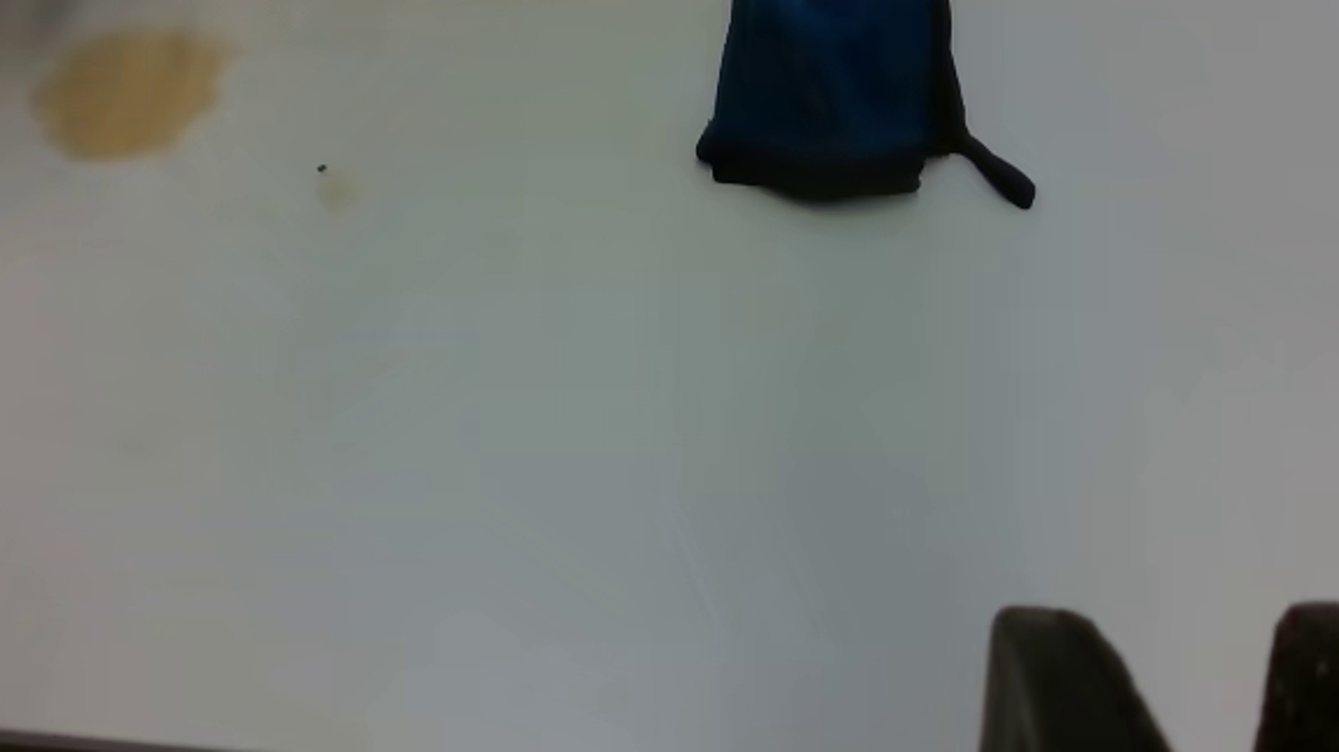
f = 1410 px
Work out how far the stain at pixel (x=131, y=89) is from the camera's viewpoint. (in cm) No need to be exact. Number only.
63
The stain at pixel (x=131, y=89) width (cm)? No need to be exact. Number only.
8
